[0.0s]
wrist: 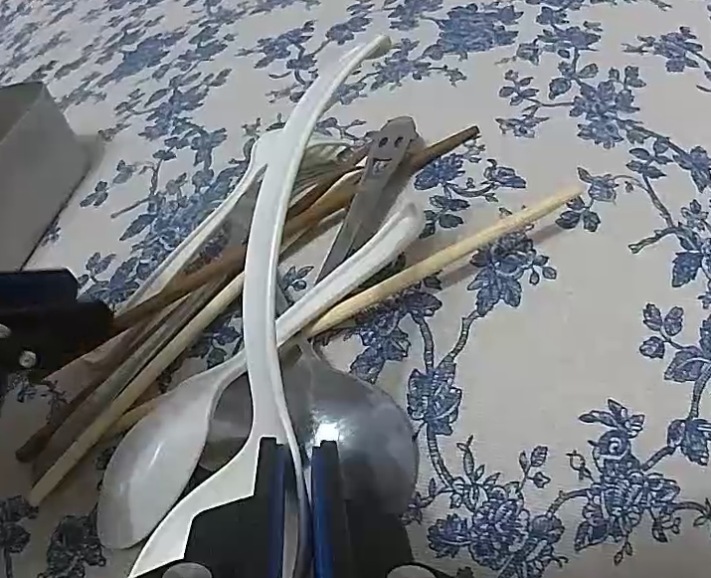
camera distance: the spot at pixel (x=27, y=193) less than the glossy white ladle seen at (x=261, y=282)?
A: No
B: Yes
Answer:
A: No
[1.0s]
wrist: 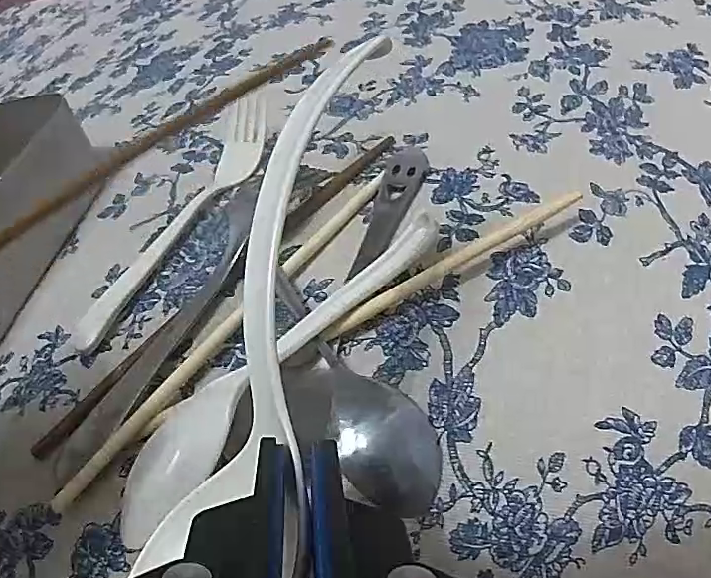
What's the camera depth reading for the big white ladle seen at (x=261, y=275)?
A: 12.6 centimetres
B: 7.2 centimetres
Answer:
A: 12.6 centimetres
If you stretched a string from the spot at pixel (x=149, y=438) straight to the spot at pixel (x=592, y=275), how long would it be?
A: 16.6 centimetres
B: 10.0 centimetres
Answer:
A: 16.6 centimetres
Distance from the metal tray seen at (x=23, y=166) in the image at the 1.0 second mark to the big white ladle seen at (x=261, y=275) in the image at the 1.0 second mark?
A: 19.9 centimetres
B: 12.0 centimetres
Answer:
A: 19.9 centimetres
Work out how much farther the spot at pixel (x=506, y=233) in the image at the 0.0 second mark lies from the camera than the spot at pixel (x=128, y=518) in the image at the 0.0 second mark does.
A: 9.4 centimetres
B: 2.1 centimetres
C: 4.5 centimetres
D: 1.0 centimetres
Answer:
C: 4.5 centimetres
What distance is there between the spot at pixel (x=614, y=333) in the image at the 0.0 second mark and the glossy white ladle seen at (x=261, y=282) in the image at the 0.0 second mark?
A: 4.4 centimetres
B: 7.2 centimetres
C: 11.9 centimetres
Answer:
C: 11.9 centimetres
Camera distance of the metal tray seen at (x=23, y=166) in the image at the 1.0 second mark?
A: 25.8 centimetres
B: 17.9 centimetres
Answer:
A: 25.8 centimetres
